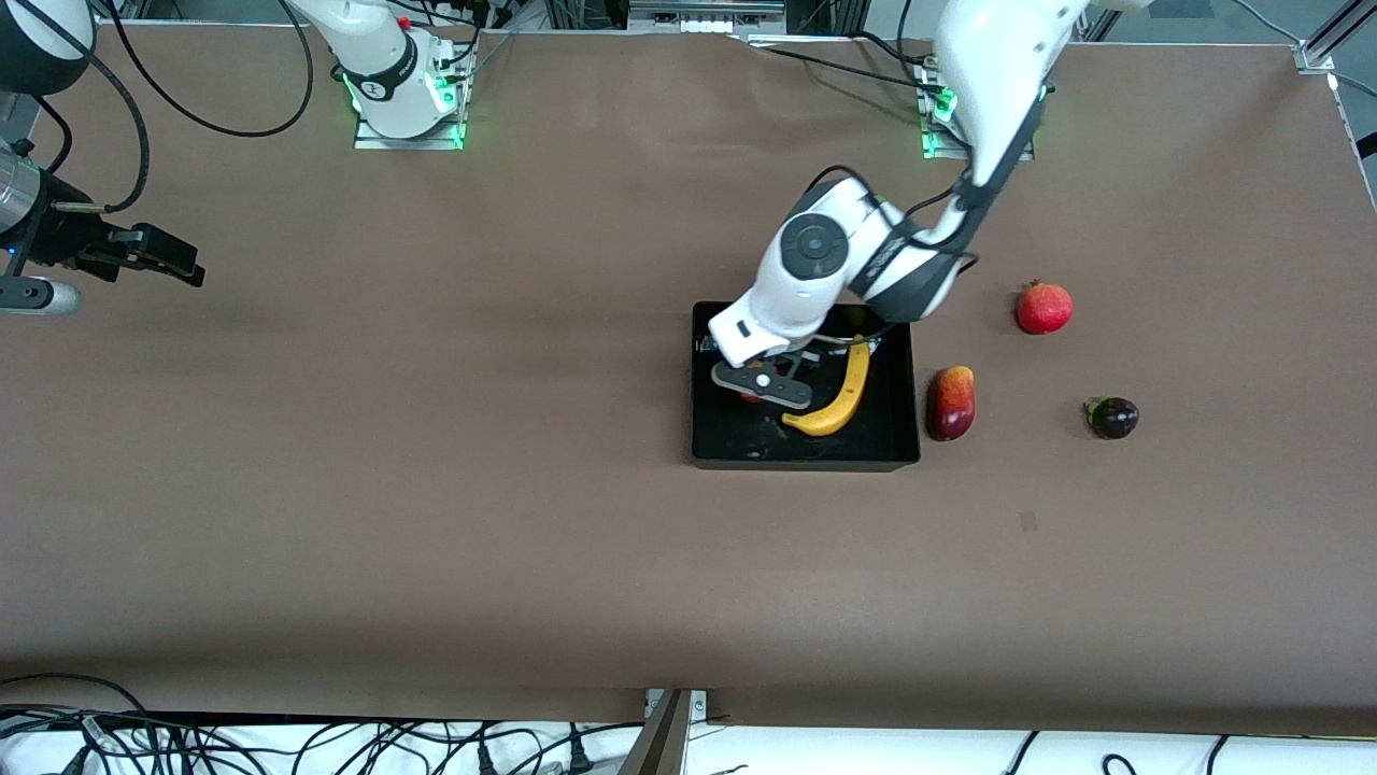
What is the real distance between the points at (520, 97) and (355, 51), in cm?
29.3
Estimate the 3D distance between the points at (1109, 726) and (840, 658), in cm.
37.1
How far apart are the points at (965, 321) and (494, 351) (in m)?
0.771
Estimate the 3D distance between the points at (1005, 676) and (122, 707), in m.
1.224
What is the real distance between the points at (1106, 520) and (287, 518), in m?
1.222
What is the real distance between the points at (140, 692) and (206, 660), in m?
0.088
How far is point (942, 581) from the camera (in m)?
1.017
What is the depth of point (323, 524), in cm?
104.6
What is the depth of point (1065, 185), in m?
1.232
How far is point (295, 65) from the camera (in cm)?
131.1
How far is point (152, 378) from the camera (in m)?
1.123
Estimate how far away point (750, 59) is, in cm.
128.8
